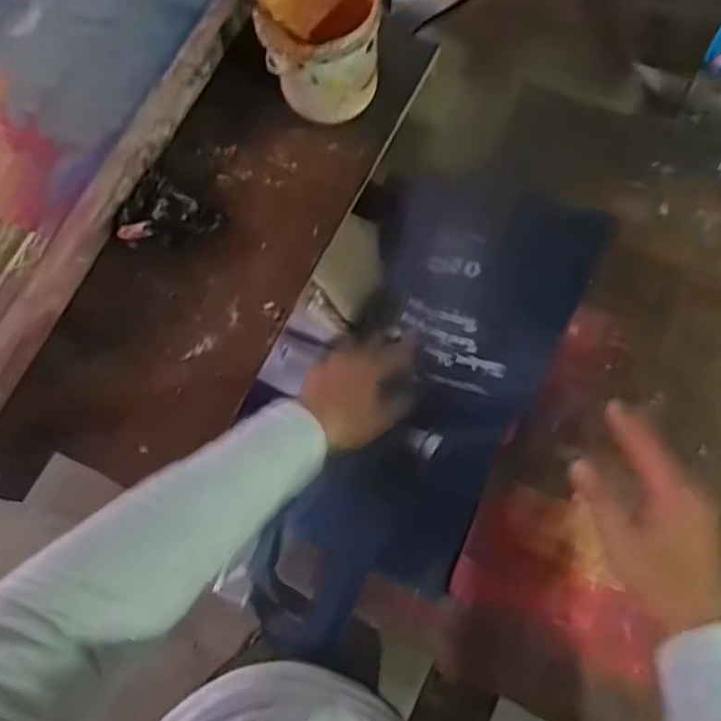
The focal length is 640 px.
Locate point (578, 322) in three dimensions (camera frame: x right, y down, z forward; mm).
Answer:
(219, -39, 637)

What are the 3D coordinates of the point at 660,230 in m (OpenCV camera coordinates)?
(0.319, -0.138, 0.666)

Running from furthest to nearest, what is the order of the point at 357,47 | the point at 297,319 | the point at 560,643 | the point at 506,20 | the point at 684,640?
1. the point at 506,20
2. the point at 297,319
3. the point at 357,47
4. the point at 560,643
5. the point at 684,640

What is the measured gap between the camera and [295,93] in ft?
2.172

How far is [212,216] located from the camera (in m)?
0.696

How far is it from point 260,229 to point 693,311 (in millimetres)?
458

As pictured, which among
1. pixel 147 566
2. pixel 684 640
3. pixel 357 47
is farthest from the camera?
pixel 357 47

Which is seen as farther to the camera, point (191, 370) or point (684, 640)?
point (191, 370)

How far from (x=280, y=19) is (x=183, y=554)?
0.548 meters

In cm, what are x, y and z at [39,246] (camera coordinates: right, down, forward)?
(-33.6, -12.0, 67.5)

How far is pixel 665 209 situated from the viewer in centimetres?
67.3

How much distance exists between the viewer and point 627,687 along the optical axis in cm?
53.2

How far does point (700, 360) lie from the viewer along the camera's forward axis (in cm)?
62.2

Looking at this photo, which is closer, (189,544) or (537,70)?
(189,544)

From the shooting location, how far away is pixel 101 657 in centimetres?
38.5

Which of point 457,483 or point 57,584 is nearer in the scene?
point 57,584

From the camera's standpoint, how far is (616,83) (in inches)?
58.02

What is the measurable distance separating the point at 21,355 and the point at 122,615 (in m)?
0.339

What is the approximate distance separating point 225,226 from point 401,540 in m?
0.381

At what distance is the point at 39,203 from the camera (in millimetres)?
742

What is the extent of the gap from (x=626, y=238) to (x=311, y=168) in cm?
35.1

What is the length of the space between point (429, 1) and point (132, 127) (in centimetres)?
148.7

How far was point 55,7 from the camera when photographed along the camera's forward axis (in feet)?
3.036
